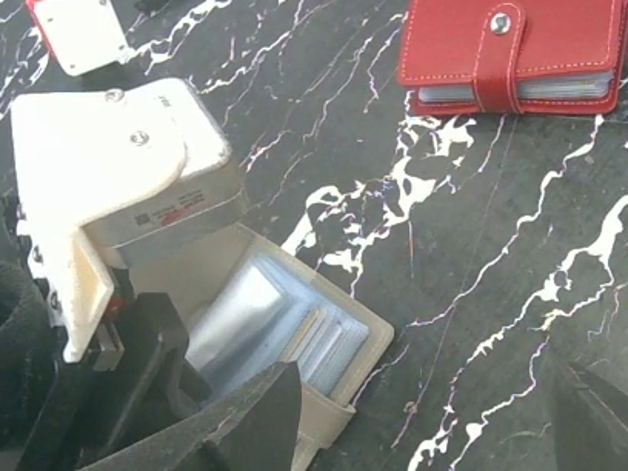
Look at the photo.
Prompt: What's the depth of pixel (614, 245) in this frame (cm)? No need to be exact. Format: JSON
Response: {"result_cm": 27}

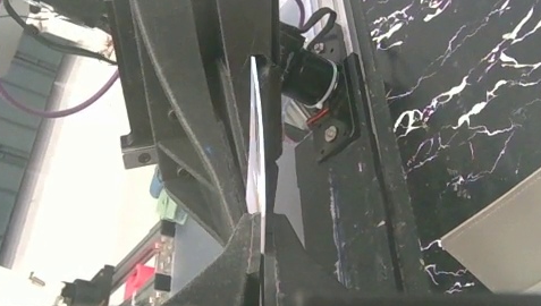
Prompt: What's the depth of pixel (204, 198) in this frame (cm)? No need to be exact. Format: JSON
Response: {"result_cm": 21}

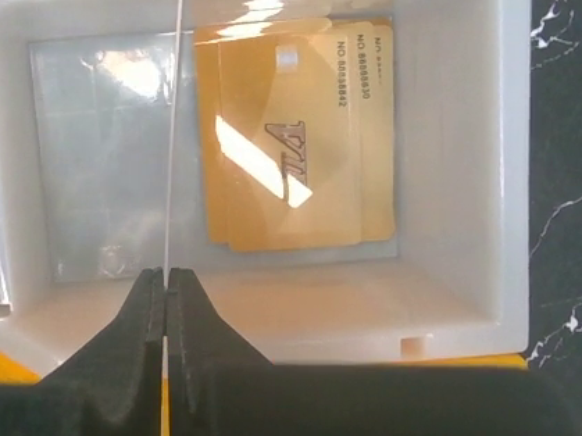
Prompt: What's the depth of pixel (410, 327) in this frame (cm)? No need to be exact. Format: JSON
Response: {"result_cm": 19}

